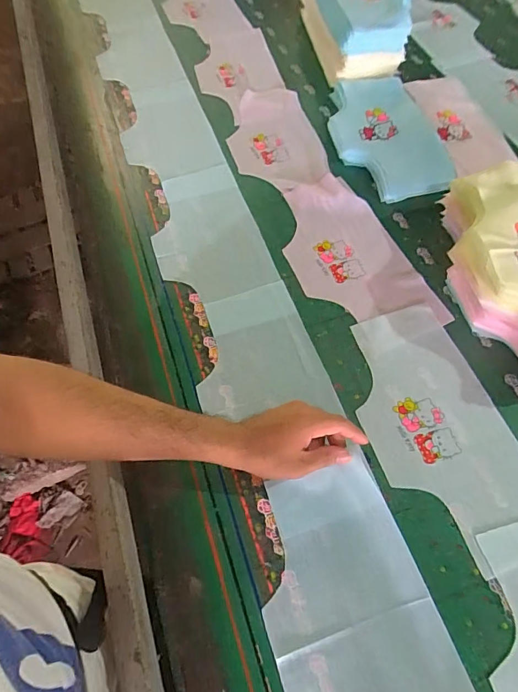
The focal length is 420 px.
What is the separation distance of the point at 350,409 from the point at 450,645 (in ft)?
0.84

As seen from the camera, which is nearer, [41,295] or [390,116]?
[390,116]

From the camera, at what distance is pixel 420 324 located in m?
0.59

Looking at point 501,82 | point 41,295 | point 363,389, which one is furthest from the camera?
point 41,295

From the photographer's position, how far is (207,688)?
40.0 centimetres

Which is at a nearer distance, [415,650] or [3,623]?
[3,623]

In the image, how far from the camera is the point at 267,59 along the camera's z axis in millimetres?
881

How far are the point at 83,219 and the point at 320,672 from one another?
29.11 inches

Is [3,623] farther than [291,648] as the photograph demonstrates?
No

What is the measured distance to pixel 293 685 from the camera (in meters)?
0.40

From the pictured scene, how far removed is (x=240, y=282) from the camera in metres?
0.62

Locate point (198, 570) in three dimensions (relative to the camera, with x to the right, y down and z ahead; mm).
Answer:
(-66, 243, 452)

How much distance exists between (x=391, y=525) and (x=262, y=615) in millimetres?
164

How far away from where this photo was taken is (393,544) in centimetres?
44.4

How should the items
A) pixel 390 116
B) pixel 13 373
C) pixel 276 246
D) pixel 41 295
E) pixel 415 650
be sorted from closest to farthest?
pixel 13 373, pixel 415 650, pixel 276 246, pixel 390 116, pixel 41 295

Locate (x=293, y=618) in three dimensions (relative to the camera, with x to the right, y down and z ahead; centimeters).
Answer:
(3.5, 27.7, 42.3)

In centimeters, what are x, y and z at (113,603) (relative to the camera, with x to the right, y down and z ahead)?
(-15.7, 27.7, 44.9)

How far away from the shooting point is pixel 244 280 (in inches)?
24.54

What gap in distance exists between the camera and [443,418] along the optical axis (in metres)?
0.52

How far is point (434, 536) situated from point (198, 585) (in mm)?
263

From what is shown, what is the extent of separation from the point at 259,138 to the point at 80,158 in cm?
35.4

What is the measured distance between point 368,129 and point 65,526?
1.40m

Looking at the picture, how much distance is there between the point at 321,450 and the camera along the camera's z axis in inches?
18.27
